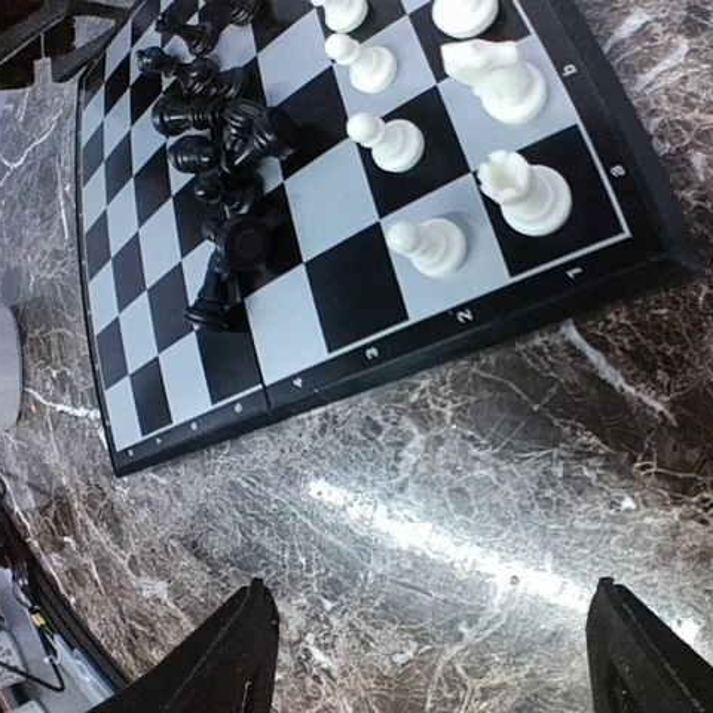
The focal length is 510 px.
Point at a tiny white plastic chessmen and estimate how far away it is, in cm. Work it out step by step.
Location: (435, 244)
Endpoints: (389, 248), (467, 248)
Apparent size = 467 - 389 = 78 px
True size ≈ 2.0 cm
Depth = focal length × true size / apparent size = 510 × 2.0 / 78 = 13.1 cm
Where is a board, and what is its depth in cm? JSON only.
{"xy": [340, 318], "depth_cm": 15.5}
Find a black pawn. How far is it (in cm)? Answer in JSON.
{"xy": [201, 37], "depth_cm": 18.8}
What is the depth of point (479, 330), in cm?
13.4
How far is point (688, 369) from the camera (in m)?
0.123
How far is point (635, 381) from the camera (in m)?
0.130
